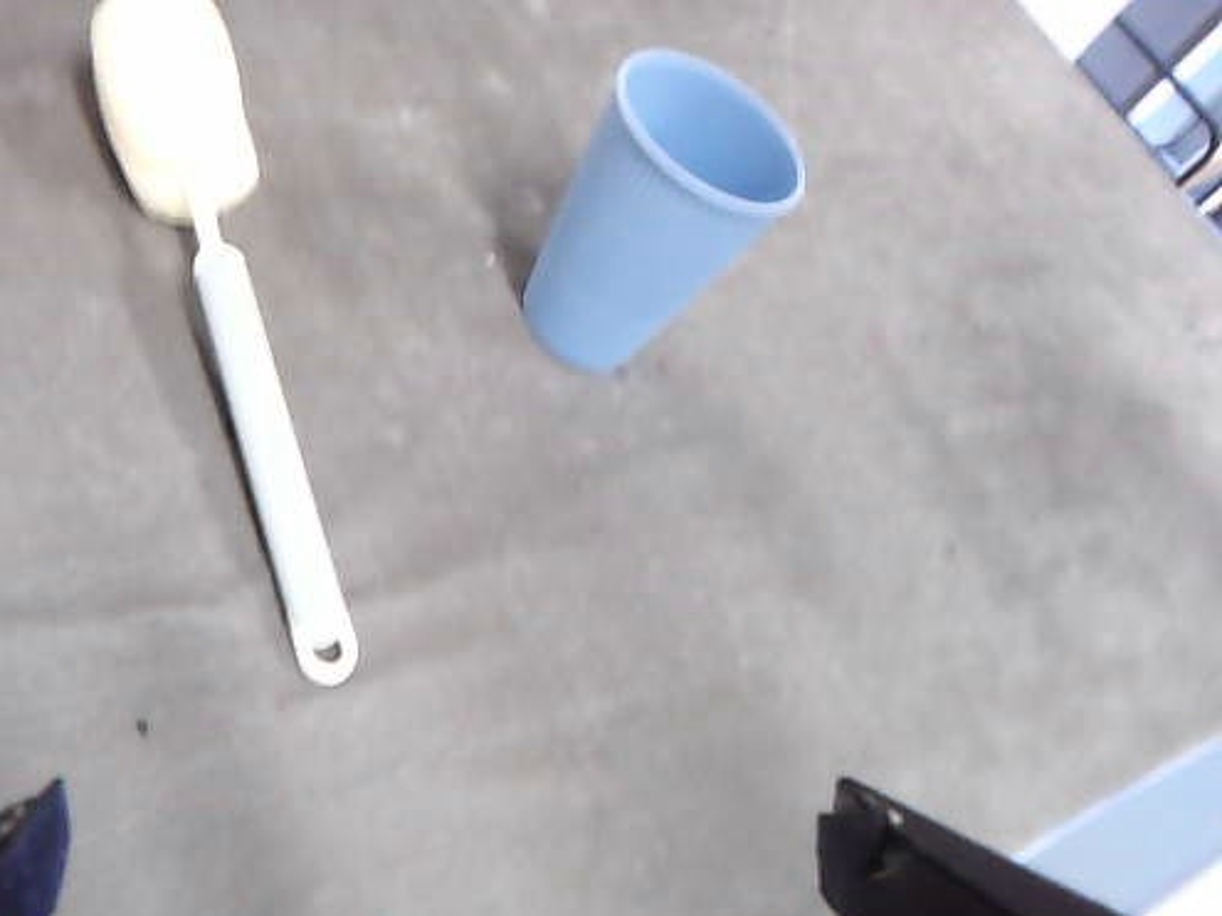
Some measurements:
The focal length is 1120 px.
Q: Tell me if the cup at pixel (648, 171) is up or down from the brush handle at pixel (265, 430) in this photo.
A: up
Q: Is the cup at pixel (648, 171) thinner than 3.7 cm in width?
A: no
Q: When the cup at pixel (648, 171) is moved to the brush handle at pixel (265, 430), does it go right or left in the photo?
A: left
